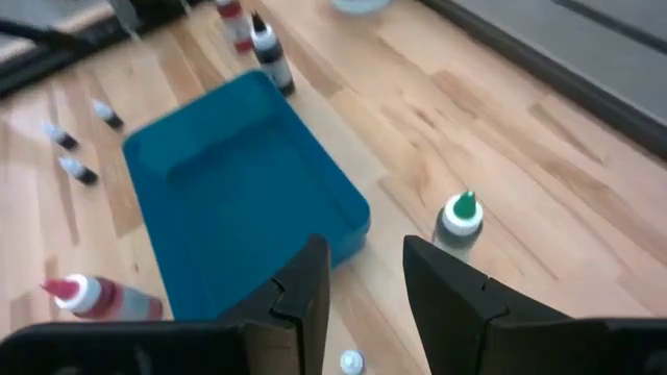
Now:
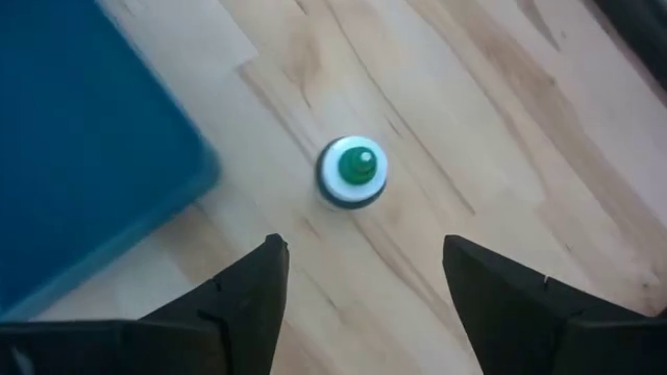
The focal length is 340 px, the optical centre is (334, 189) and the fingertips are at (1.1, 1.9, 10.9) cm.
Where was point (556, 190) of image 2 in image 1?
[632, 265]
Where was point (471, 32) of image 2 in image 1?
[534, 157]
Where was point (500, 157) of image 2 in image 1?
[574, 239]
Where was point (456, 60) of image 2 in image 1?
[526, 174]
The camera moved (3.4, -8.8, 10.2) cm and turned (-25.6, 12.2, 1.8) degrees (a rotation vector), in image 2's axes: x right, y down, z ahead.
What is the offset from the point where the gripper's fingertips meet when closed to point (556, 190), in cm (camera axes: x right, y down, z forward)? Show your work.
Match in image 1: (632, 265)
Lens distortion: small
With the camera's turn undone = (632, 265) rotated by (25.6, -12.2, -1.8) degrees = (524, 103)
Shift in y = 103 − 190 = -87 px
Pixels from centre = 103 − 189 = -86 px
Depth = (focal length × move down − pixels from centre × move ahead) / shift = (340 × (-8.8) − (-86) × 10.2) / (-87) = (-2992 − (-877.2)) / (-87) = -2114.8 / (-87) = 24.3 cm
Right of the camera ≈ 16.0 cm
Down from the camera ≈ 0.0 cm
From the fingertips = (right, down, depth) − fingertips = (16.0, 0.0, 24.3) − (1.1, 1.9, 10.9) = (14.9, -1.9, 13.4) cm
Is that point where the fingertips would close? no
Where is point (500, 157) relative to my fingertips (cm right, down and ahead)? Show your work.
Match in image 1: (574, 239)
Lens distortion: small
With the camera's turn undone = (574, 239) rotated by (25.6, -12.2, -1.8) degrees = (484, 80)
Shift in y = 80 − 157 = -77 px
Pixels from centre = 80 − 189 = -109 px
Depth = (focal length × move down − pixels from centre × move ahead) / shift = (340 × (-8.8) − (-109) × 10.2) / (-77) = (-2992 − (-1111.8)) / (-77) = -1880.2 / (-77) = 24.4 cm
Right of the camera = (x − centre x) × depth / focal length = (500 − 334) × 24.4 / 340 = 11.9 cm
Down from the camera = (y − centre y) × depth / focal length = (157 − 189) × 24.4 / 340 = -2.3 cm
From the fingertips = (right, down, depth) − fingertips = (11.9, -2.3, 24.4) − (1.1, 1.9, 10.9) = (10.8, -4.2, 13.5) cm
Is that point where the fingertips would close? no
